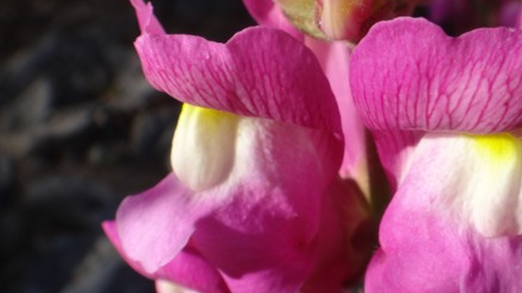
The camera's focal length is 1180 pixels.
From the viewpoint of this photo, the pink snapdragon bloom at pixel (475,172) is 12.0 centimeters away.
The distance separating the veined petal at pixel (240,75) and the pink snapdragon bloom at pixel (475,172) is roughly 2.6 centimeters.
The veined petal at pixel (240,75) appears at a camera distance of 11.6 centimeters.
